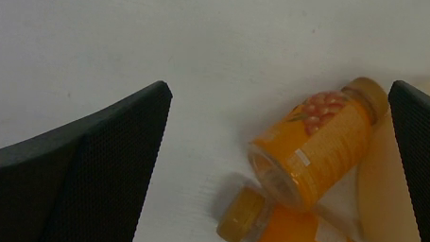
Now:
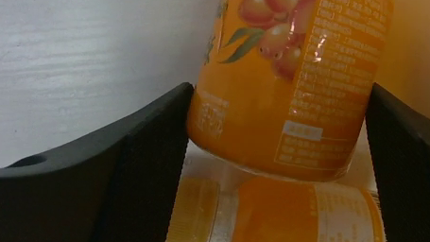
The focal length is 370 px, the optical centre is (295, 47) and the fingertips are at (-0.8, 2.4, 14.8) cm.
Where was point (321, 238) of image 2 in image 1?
[317, 235]
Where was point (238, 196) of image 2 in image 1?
[271, 210]
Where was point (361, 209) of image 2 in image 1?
[342, 234]
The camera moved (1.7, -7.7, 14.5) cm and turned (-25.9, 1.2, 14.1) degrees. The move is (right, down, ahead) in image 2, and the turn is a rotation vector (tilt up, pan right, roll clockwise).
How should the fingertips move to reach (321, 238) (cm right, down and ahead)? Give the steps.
In image 1: (317, 235)
Lens distortion: small
Without the rotation = (317, 235) rotated by (25.9, -1.2, -14.1) degrees = (328, 46)
Parallax in y = 46 - 238 = -192 px
Pixels from centre = 46 - 47 = -1 px
Depth = (focal length * move down - pixels from centre * move ahead) / parallax = (370 * (-7.7) - (-1) * 14.5) / (-192) = (-2849 - (-14.5)) / (-192) = -2834.5 / (-192) = 14.8 cm
Right of the camera = (x - centre x) * depth / focal length = (321 - 295) * 14.8 / 370 = 1.0 cm
Down from the camera = (y - centre y) * depth / focal length = (238 - 47) * 14.8 / 370 = 7.6 cm
From the fingertips = (right, down, depth) - fingertips = (1.0, 7.6, 14.8) - (-0.8, 2.4, 14.8) = (1.8, 5.2, 0.0) cm
Would the fingertips close on that exact spot? no
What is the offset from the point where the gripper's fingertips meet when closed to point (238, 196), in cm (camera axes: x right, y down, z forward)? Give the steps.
In image 1: (271, 210)
Lens distortion: small
Without the rotation = (271, 210) rotated by (25.9, -1.2, -14.1) degrees = (283, 37)
Parallax in y = 37 - 196 = -159 px
Pixels from centre = 37 - 47 = -10 px
Depth = (focal length * move down - pixels from centre * move ahead) / parallax = (370 * (-7.7) - (-10) * 14.5) / (-159) = (-2849 - (-145)) / (-159) = -2704 / (-159) = 17.0 cm
Right of the camera = (x - centre x) * depth / focal length = (238 - 295) * 17.0 / 370 = -2.6 cm
Down from the camera = (y - centre y) * depth / focal length = (196 - 47) * 17.0 / 370 = 6.8 cm
From the fingertips = (right, down, depth) - fingertips = (-2.6, 6.8, 17.0) - (-0.8, 2.4, 14.8) = (-1.8, 4.4, 2.2) cm
Would the fingertips close on that exact spot? no
